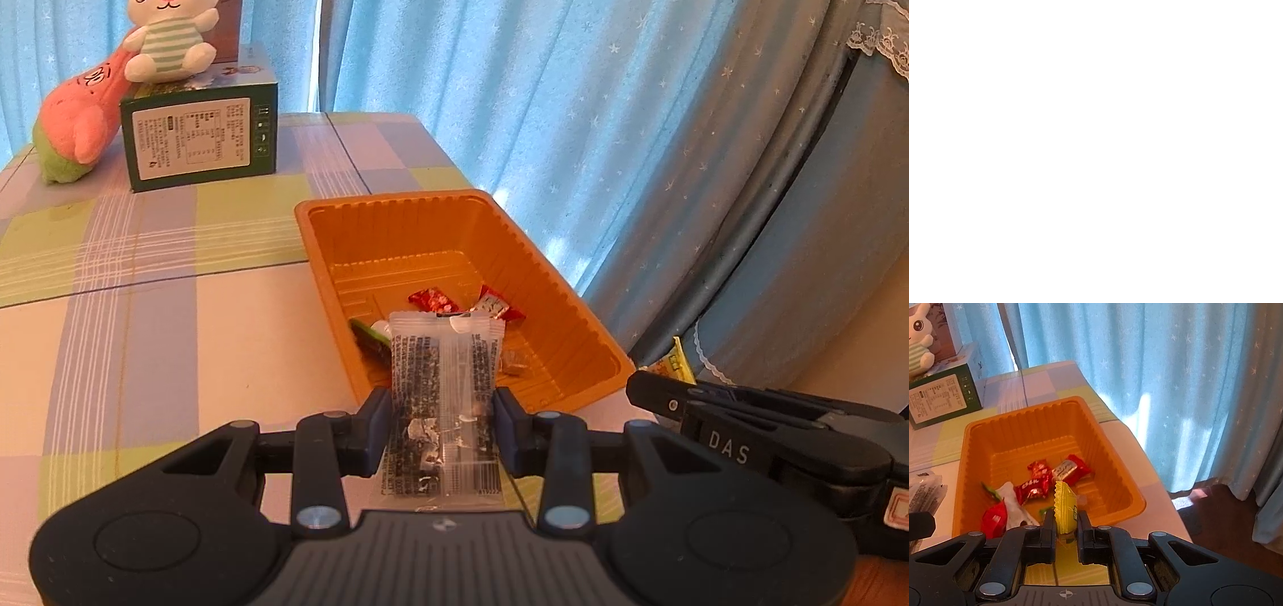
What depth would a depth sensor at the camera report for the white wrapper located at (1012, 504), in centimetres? Around 31.9 cm
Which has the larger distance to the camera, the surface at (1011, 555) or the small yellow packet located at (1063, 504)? The small yellow packet located at (1063, 504)
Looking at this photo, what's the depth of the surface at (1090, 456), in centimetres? Around 38.8 cm
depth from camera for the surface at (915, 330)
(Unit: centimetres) Around 42.6 cm
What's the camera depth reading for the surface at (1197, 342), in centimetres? Around 74.7 cm
